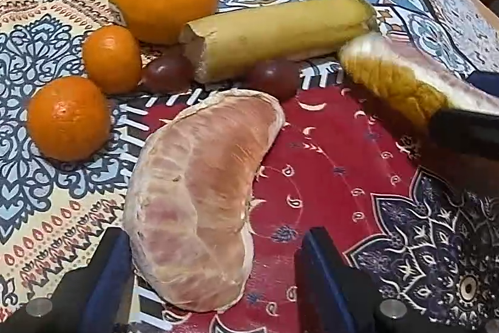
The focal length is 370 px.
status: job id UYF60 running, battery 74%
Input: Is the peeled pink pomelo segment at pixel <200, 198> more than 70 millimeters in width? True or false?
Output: false
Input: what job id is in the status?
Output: The job id is UYF60.
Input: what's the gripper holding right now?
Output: Nothing, the jaws are open.
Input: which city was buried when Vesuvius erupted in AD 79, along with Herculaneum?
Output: Pompeii was buried in that eruption.
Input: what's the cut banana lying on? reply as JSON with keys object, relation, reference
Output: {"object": "cut banana", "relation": "on", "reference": "tablecloth"}
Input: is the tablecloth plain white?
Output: No, it's multicolored and patterned.
